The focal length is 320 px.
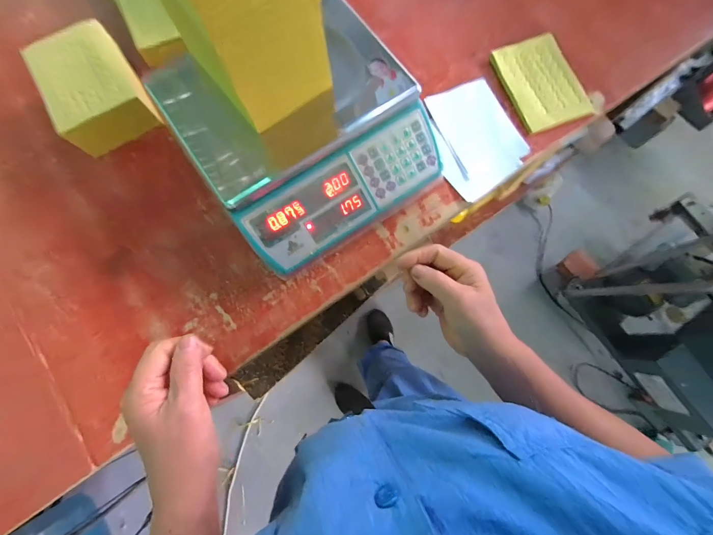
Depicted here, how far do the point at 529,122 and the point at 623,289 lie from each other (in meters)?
0.837

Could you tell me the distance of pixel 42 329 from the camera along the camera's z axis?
1.423 feet

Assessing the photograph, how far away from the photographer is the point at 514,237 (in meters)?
1.428

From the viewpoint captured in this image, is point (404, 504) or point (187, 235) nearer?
point (404, 504)

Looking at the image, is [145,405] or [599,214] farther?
[599,214]

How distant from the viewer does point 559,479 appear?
0.591 feet

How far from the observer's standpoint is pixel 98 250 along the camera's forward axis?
46.3 centimetres

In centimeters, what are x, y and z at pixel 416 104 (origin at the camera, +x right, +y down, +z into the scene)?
(8.1, -21.9, 42.6)

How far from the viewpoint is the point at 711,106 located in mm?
1238

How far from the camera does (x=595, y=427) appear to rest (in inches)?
12.04

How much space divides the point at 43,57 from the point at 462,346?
67.5 centimetres

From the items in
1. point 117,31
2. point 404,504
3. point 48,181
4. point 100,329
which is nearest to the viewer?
point 404,504

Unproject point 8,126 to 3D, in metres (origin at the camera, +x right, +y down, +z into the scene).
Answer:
(-0.576, -0.234, 0.524)

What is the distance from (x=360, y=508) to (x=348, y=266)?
31.1 centimetres

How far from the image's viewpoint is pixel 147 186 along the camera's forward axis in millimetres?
489

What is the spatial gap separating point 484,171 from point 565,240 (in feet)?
3.716

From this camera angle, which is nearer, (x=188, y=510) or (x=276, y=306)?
(x=188, y=510)

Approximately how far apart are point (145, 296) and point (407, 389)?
0.462 metres

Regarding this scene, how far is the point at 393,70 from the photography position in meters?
0.420

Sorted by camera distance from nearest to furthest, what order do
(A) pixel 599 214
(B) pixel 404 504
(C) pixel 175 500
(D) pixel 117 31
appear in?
(B) pixel 404 504 → (C) pixel 175 500 → (D) pixel 117 31 → (A) pixel 599 214

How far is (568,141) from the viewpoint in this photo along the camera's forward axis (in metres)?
0.877

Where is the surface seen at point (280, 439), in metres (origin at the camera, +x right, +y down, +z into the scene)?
(-0.285, 0.649, 1.190)

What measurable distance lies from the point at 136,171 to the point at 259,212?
253mm
